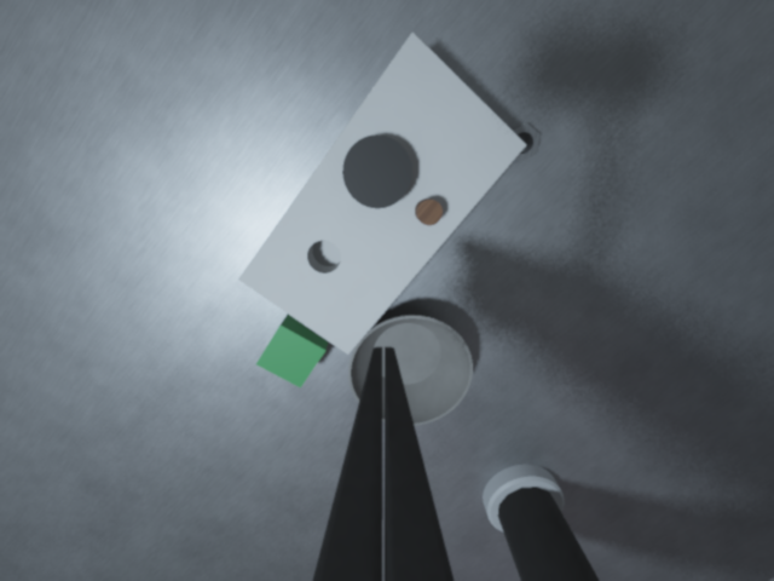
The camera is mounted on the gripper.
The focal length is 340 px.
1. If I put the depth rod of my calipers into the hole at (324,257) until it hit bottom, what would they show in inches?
1 inch.
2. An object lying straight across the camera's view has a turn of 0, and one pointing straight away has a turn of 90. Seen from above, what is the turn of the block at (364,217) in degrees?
51°.
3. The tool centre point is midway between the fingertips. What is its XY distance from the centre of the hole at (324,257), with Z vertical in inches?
2 inches.
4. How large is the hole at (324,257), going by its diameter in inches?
1 inch.
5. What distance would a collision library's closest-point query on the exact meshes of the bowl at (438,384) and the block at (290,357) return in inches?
1 inch.
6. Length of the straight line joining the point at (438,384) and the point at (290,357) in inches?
6 inches.
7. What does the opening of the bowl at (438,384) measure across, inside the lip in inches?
4 inches.
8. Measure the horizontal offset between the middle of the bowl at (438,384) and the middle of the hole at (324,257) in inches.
5 inches.
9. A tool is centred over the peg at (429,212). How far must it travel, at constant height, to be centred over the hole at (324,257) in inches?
3 inches.
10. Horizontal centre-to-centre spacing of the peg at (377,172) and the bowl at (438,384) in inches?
7 inches.
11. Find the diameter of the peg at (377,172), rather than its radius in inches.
2 inches.
